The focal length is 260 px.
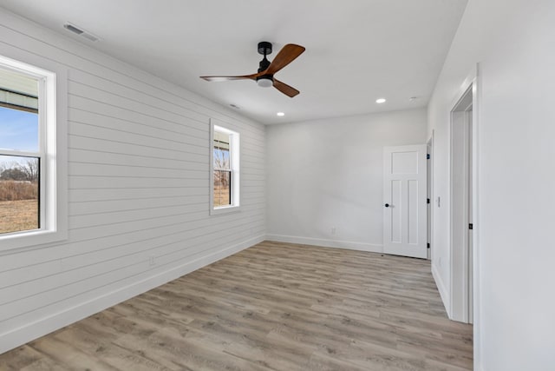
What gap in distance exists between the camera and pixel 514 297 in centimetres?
123

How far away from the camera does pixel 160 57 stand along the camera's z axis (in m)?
2.97

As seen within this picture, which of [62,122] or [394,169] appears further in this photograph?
[394,169]

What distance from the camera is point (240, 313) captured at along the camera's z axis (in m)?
2.76

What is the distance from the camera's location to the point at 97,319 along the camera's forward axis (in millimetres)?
2625

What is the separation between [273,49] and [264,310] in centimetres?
280

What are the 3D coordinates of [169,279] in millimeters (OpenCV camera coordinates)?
(-1507, 1308, 3639)

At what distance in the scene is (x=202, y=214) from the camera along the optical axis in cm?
429

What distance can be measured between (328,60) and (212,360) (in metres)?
3.18

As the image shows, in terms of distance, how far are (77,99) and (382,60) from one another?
131 inches

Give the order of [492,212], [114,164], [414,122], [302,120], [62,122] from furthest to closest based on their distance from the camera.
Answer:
[302,120] → [414,122] → [114,164] → [62,122] → [492,212]

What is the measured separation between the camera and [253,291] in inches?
130

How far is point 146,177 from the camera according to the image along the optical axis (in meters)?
3.34

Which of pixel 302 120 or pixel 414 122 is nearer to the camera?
pixel 414 122

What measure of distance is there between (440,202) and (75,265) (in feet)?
13.4

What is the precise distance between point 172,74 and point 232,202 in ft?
8.69

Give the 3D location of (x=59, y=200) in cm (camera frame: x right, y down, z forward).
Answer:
(-205, 14, 245)

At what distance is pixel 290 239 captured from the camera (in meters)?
6.05

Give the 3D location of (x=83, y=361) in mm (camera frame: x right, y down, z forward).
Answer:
(-1505, 1360, 2023)

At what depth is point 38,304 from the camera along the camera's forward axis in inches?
92.0

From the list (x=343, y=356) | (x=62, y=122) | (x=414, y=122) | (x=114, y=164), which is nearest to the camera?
(x=343, y=356)

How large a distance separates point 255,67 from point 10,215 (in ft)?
9.26

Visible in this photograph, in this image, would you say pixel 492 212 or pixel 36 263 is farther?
pixel 36 263
